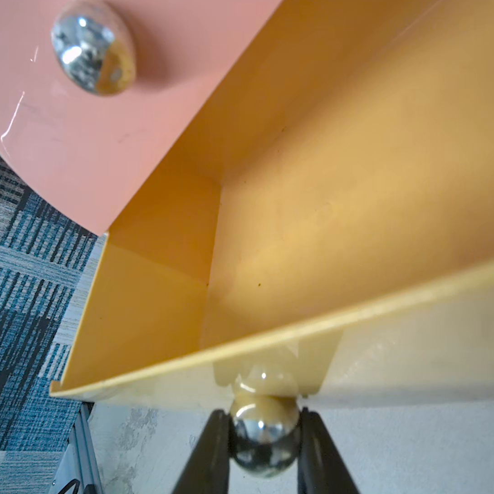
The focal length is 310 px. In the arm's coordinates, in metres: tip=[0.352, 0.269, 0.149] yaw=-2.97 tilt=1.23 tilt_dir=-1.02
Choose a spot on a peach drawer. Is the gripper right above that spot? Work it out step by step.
Peach drawer: at (417, 218)
Spot straight below the gripper: (439, 457)
Offset right in the picture ~ 0.053 m, ignoring height (the point only appears left of the landing spot because of the viewpoint)
Offset up in the picture ~ 0.062 m
Picture right, in the arm's axes = (cos(yaw), sin(yaw)) = (cos(-2.97), sin(-2.97)) = (-0.985, -0.171)
Picture up, in the arm's axes = (-sin(yaw), cos(yaw)) = (0.171, -0.985)
Move = offset right * picture right + offset up * picture up = 0.053 * (-0.985, -0.171) + 0.062 * (0.171, -0.985) = (-0.042, -0.070) m
New position = tip + move = (0.352, 0.269) + (-0.042, -0.070) = (0.310, 0.199) m
Length of the move = sqrt((-0.042)**2 + (-0.070)**2) = 0.082 m
Lined up (within 0.02 m)? 0.082 >= 0.02, so no
